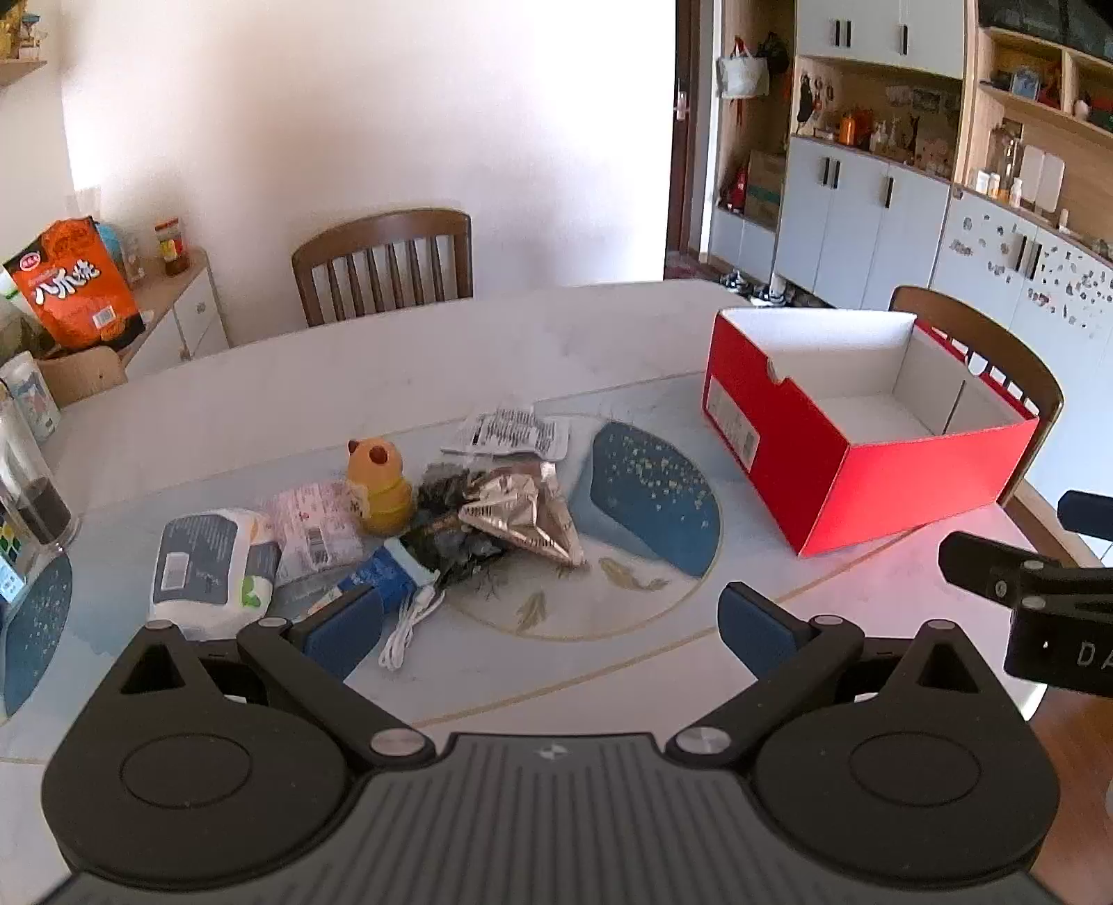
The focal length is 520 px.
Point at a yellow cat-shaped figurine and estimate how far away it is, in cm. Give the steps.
Position in the image: (380, 488)
Endpoints: (350, 494), (405, 477)
Span in pixels = √((405 − 350)² + (494 − 477)²) = 58 px
Real span ≈ 4.1 cm
Distance from the camera = focal length × real span / span in pixels = 520 × 4.1 / 58 = 36.8 cm
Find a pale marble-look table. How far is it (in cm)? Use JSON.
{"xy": [278, 390], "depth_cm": 55.2}
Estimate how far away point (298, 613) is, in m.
0.322
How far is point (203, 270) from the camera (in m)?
0.992
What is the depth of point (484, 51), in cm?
95.2
